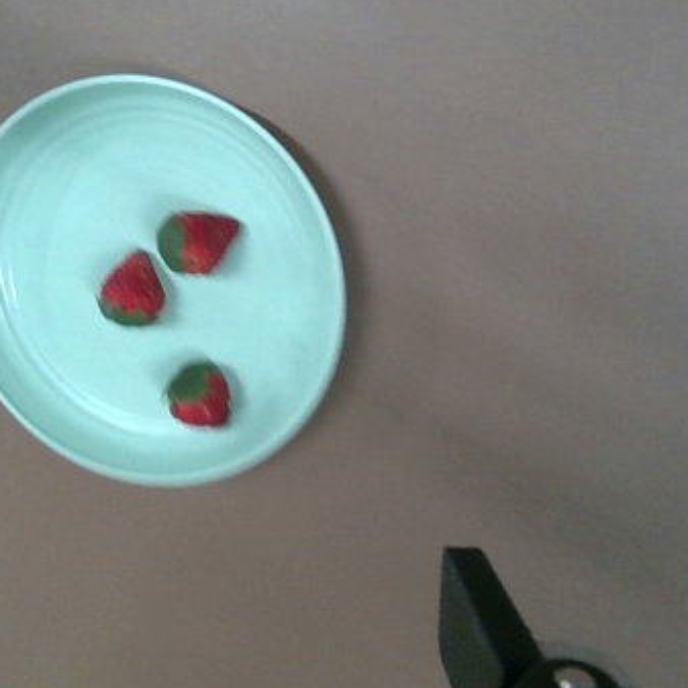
Compare the true physical dimensions of the mint-green plate at <70, 190> and the red strawberry at <197, 241>. Which is smaller?
The red strawberry.

Judging by the photo, is the red strawberry at <197, 241> more to the left or more to the right than the mint-green plate at <70, 190>?
Right.

